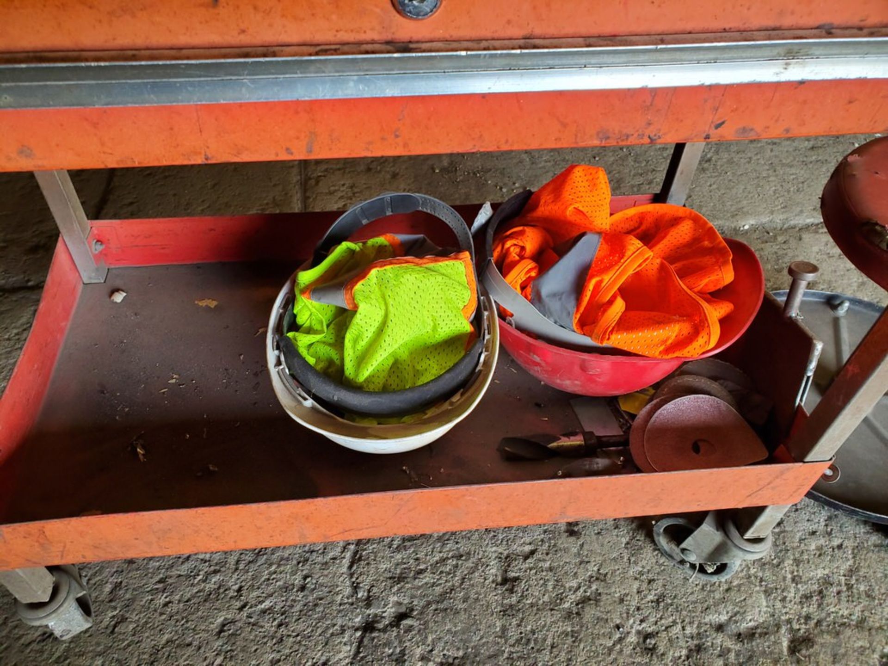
- Could you estimate how far the perforated mesh fabric located at column 625, row 265 is from the camera in centimeters? Round it. Just the number.
= 100
- Does the white hard hat located at column 361, row 423 lie beyond 50 centimeters of the camera?
= Yes.
- I want to know how far the gray plastic strap located at column 393, row 209 is from the camera. Measure in centimeters. Round it. Just the number.
= 104
- what's the real distance the white hard hat located at column 361, row 423 to the perforated mesh fabric located at column 625, row 265
Measure in centimeters. Round it. Just the number.
= 29
